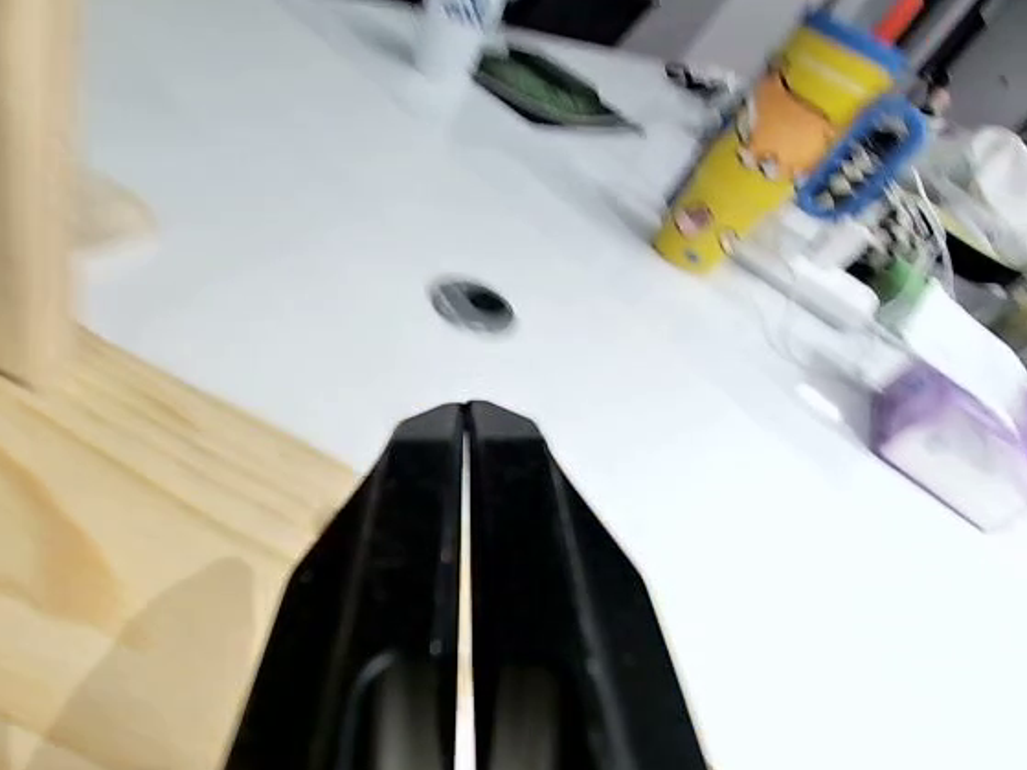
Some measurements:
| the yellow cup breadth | 7.4 centimetres |
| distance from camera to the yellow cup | 39.2 centimetres |
